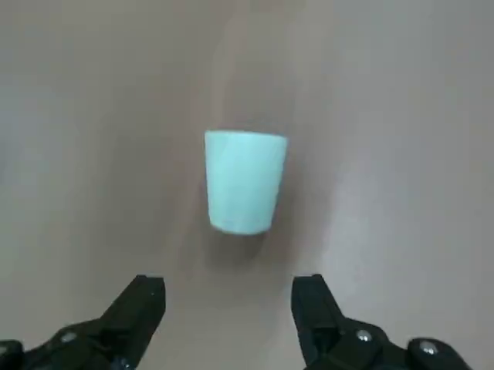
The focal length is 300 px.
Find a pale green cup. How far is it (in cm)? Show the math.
Location: (244, 161)
Edges: (246, 132), (246, 234)
Size in pixels = 234 − 132 = 102 px
Physical size ≈ 8.5 cm
Distance from the camera = focal length × physical size / size in pixels = 300 × 8.5 / 102 = 25.0 cm
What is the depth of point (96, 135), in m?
0.334
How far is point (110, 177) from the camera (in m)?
0.329
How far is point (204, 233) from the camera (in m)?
0.309
